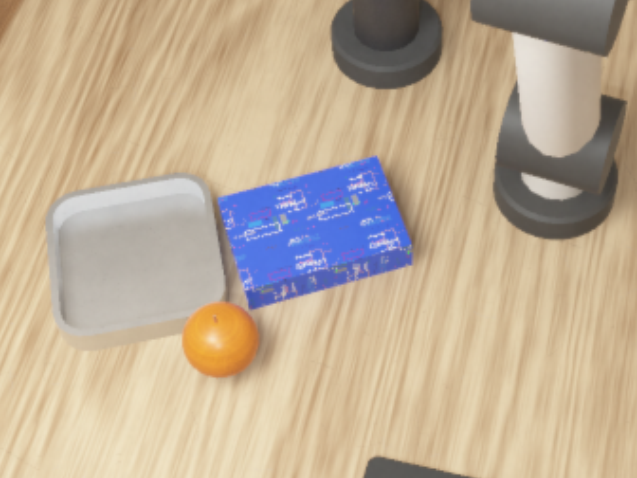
From where this photo was taken, how far away is the spot at pixel (54, 205)? Measure in meters. 1.29
What's the camera's distance to the spot at pixel (95, 404)? Measure in meters. 1.20
the depth at the box at pixel (315, 232)? Measure in meters. 1.24
does the tray at pixel (133, 260) sit further than 0.8 m away from the lens Yes.
distance camera the spot at pixel (90, 14)
Measure in meters. 1.46
Now find how far the box at pixel (315, 232) is from the tray at pixel (133, 260). Measure in meters. 0.18
